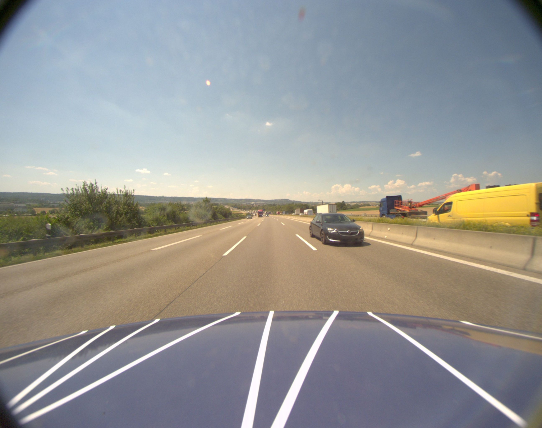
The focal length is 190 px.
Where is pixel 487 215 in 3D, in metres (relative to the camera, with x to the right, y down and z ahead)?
(10.57, -0.03, 9.34)

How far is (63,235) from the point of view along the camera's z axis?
1244 centimetres

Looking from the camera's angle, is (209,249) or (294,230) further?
(294,230)

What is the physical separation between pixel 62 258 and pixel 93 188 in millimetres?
10154

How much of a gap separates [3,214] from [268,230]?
646 inches

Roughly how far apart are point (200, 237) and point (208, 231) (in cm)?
456

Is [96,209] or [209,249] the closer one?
[209,249]

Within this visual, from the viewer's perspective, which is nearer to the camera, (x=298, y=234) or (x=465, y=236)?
(x=465, y=236)

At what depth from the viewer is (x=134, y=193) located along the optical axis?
2036 cm

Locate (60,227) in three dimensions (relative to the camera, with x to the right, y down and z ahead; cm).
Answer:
(-1406, 73, 1266)

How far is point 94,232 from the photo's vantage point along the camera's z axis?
1401 cm

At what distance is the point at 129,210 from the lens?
1934 centimetres

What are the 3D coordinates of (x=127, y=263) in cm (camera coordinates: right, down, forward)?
(-538, 177, 708)

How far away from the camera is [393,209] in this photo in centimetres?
2884

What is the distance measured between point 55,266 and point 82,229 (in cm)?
781

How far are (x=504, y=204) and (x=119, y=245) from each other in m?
20.4

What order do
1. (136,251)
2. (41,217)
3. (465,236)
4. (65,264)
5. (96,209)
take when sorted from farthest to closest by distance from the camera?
1. (96,209)
2. (41,217)
3. (136,251)
4. (65,264)
5. (465,236)

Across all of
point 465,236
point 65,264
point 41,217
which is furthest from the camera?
point 41,217

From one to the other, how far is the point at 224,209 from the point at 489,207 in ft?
179

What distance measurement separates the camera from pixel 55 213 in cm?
1263

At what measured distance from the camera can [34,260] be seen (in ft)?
25.3

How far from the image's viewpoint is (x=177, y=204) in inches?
1280

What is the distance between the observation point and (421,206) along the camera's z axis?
25.2m
